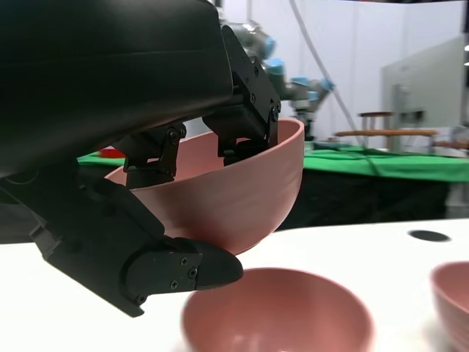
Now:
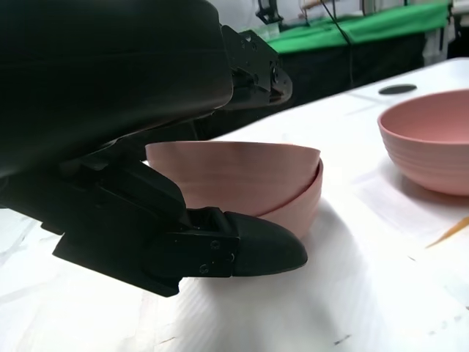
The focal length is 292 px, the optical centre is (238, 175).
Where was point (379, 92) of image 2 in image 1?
[408, 233]
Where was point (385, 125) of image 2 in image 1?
[440, 286]
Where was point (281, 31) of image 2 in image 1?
[314, 149]
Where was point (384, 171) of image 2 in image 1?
[429, 336]
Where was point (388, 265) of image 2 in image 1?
out of view
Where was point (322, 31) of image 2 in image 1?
[352, 159]
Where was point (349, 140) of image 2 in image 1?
[381, 281]
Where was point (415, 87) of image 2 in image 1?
[448, 238]
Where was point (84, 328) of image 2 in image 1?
out of view
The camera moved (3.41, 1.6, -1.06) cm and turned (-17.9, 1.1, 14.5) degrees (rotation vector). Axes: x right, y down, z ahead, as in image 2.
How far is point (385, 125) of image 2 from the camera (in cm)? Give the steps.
In image 1: (440, 286)
Lens distortion: small
With the camera's turn undone = (440, 286) rotated by (17.9, -1.1, -14.5) degrees = (433, 141)
Parallax in x = 433 - 385 = 48 px
Pixels from centre = 433 - 238 = 195 px
Depth = (focal length * move right - pixels from centre * move ahead) / parallax = (292 * 3.41 - 195 * (-1.06)) / 48 = (995.72 - (-206.7)) / 48 = 1202.42 / 48 = 25.1 cm
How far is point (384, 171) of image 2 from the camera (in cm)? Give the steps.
In image 1: (429, 336)
Lens distortion: small
With the camera's turn undone = (429, 336) rotated by (17.9, -1.1, -14.5) degrees = (425, 186)
Parallax in x = 425 - 384 = 41 px
Pixels from centre = 425 - 238 = 187 px
Depth = (focal length * move right - pixels from centre * move ahead) / parallax = (292 * 3.41 - 187 * (-1.06)) / 41 = (995.72 - (-198.22)) / 41 = 1193.94 / 41 = 29.1 cm
